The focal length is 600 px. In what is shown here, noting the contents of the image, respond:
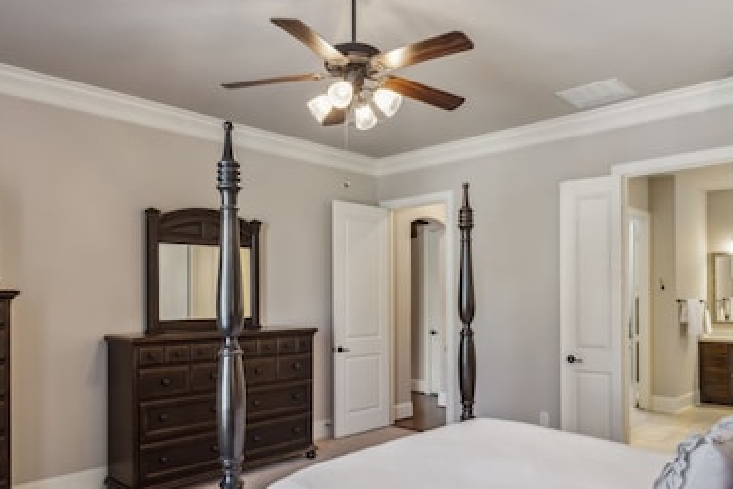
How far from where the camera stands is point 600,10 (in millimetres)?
2959

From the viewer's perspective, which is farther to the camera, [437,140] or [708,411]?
[708,411]

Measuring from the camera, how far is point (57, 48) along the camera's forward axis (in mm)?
3368

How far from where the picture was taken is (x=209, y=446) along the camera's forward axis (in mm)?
4008

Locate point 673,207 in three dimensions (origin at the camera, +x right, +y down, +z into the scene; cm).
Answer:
(337, -39, 668)

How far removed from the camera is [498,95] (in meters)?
4.11

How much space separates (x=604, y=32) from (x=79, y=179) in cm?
326

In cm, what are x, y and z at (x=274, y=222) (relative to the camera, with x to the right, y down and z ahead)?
(-78, -16, 511)

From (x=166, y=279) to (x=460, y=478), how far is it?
295cm

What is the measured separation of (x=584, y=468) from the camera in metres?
2.20

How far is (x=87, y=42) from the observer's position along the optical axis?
3.29m

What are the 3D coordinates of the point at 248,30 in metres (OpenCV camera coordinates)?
(-0.59, -1.06, 3.14)

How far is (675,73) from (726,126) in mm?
537

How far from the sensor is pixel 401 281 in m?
6.41

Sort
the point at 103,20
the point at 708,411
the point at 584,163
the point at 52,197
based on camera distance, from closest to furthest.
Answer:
the point at 103,20
the point at 52,197
the point at 584,163
the point at 708,411

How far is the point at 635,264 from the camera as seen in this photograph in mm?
6549

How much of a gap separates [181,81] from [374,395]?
3.23m

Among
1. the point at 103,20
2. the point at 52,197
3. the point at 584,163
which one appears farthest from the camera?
the point at 584,163

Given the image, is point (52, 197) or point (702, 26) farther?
point (52, 197)

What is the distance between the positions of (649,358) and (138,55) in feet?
19.3

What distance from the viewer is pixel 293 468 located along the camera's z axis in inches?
173

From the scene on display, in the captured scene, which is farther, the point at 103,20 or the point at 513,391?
the point at 513,391

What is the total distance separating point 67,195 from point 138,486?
6.26 feet
